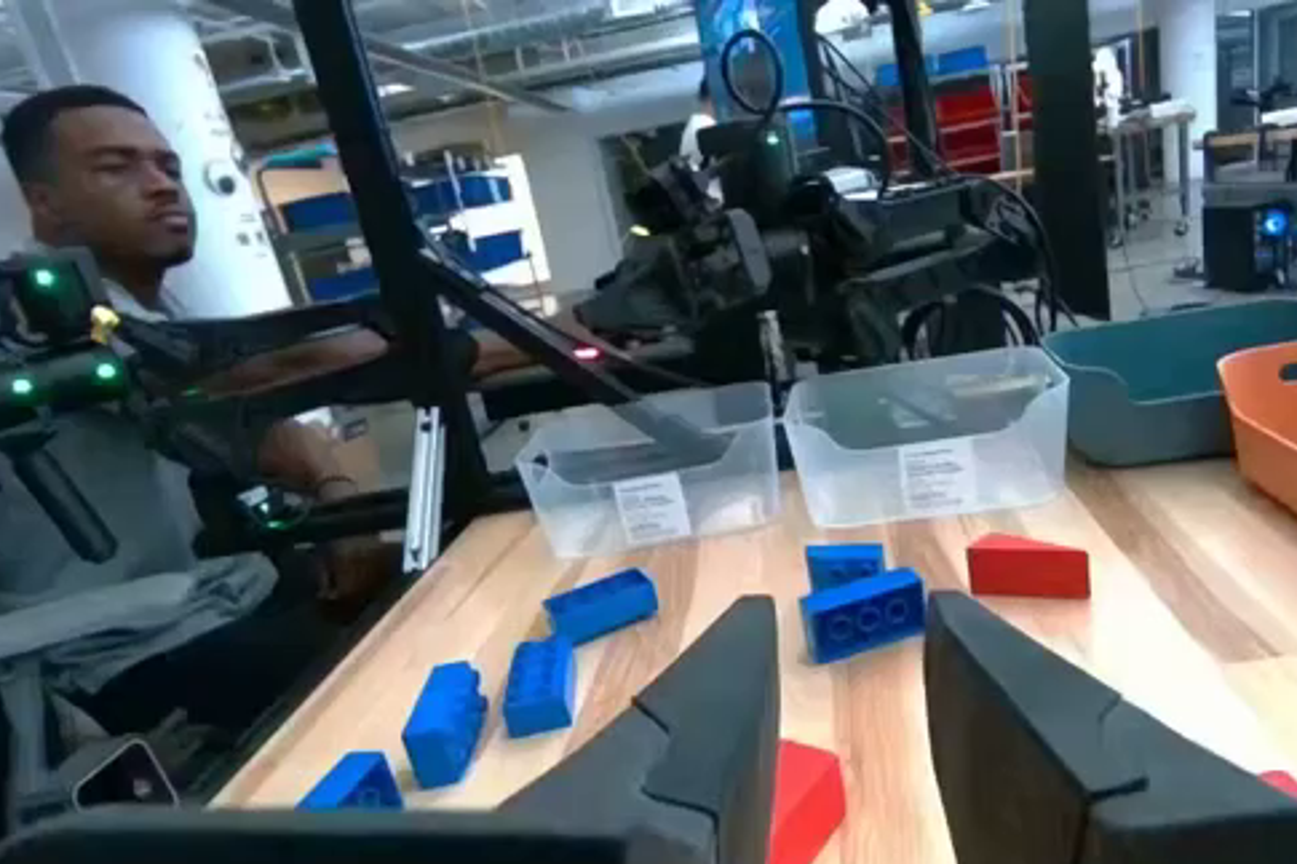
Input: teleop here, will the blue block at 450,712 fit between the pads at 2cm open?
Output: No.
